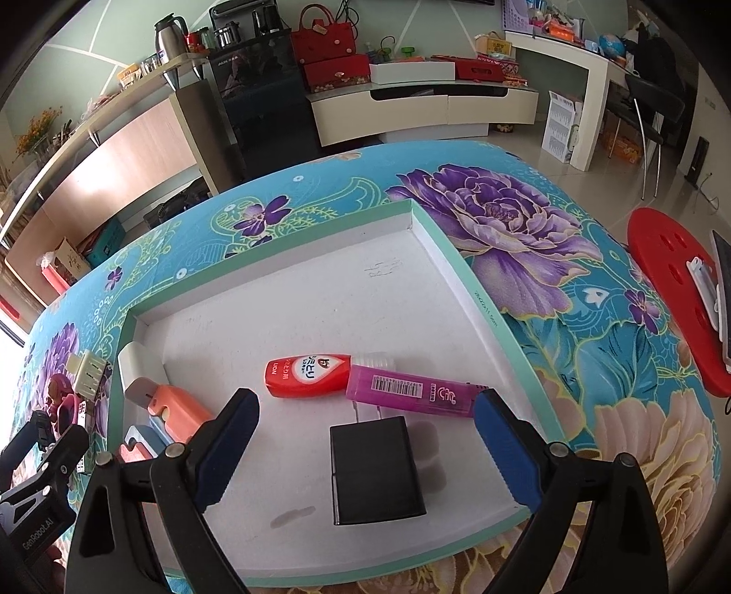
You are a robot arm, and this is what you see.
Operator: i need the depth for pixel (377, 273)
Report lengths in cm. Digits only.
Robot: 21.4
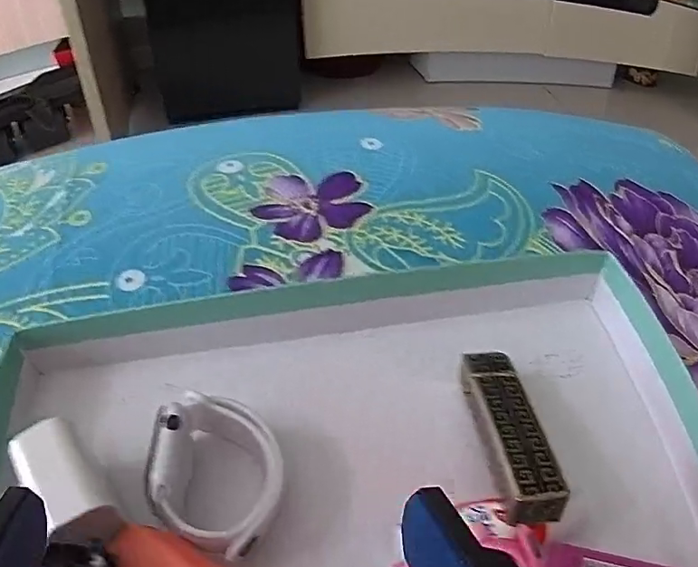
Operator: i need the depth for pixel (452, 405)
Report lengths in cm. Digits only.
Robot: 22.8
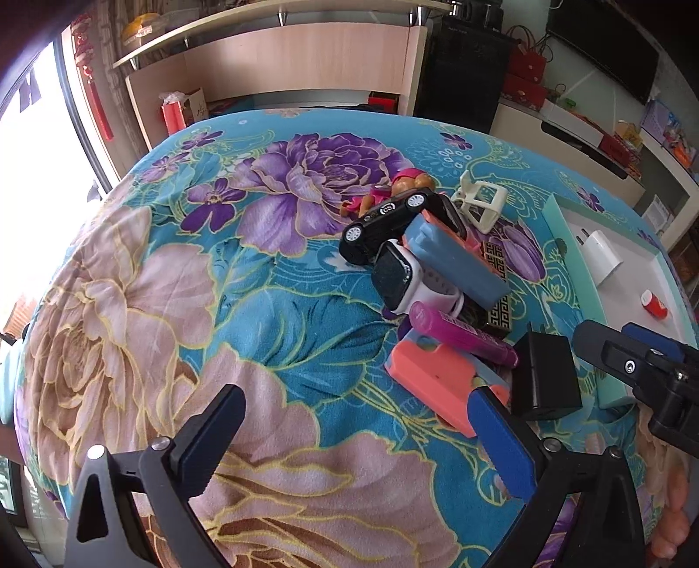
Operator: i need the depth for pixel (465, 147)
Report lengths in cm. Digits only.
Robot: 28.9
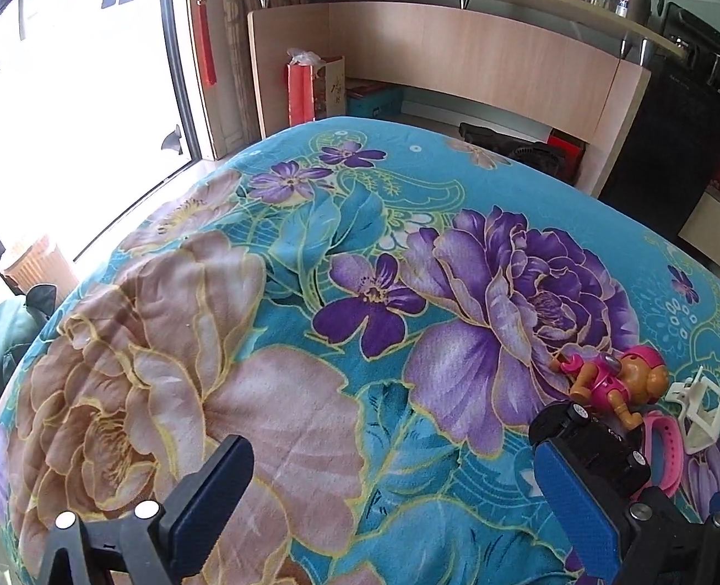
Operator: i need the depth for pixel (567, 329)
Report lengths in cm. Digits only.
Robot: 19.7
